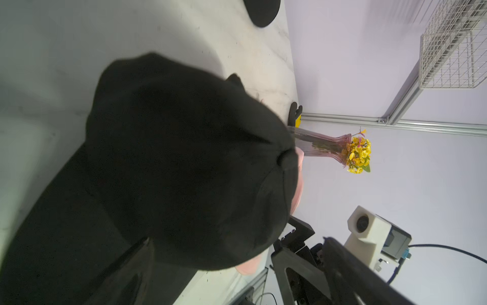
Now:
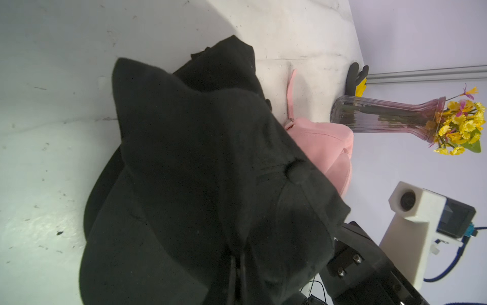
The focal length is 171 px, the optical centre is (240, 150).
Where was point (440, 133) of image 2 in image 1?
[350, 158]
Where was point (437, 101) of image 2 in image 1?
[346, 136]
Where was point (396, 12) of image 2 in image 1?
[320, 72]
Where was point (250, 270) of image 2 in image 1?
on the gripper
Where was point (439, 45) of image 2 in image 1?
[342, 99]
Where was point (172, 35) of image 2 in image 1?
[184, 51]
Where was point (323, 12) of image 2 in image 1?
[278, 60]
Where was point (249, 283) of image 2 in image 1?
on the gripper
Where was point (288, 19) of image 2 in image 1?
[259, 60]
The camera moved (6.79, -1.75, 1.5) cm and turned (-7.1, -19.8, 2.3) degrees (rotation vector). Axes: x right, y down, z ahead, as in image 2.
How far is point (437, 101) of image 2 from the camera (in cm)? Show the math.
Match in image 1: (346, 136)
Lens distortion: small
Without the rotation = (346, 136) rotated by (7.1, 19.8, -2.3) degrees = (459, 97)
Parallax in x = 459 - 437 = 22 px
Pixels from centre = 459 - 240 = 219 px
Depth = (focal length × move right - pixels from centre × move ahead) / parallax = (171 × 6.79 - 219 × 1.5) / 22 = (1161.09 - 328.5) / 22 = 832.59 / 22 = 37.8 cm
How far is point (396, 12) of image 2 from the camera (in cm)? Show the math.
Match in image 1: (320, 72)
Lens distortion: small, but non-square pixels can throw off triangulation
Depth ≈ 45.6 cm
